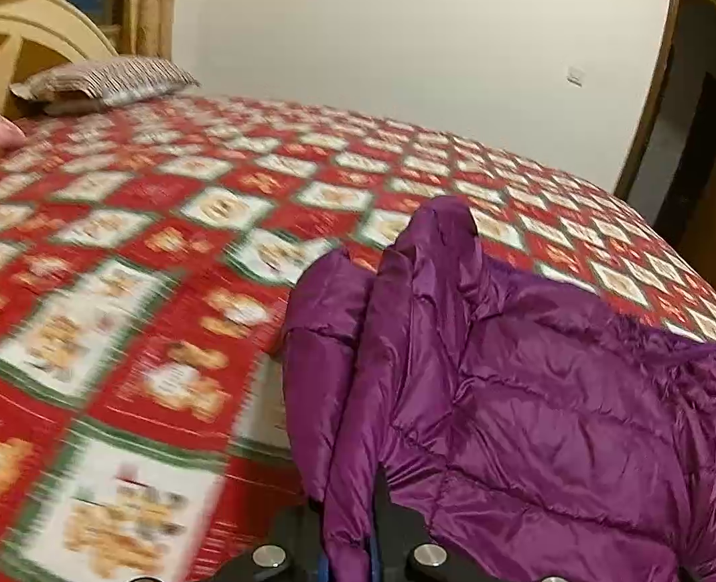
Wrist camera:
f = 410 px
So how far is the point at (179, 329) from the bed at (72, 321)?
roughly 7.9 centimetres

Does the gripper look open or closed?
It looks closed on a fold of purple fabric.

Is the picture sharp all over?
No, it looks somewhat soft and blurry, especially on the left side.

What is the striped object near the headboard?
It is a pillow.

Which is farther away in this picture, the point at (351, 71) or the bed at (72, 321)?
the point at (351, 71)

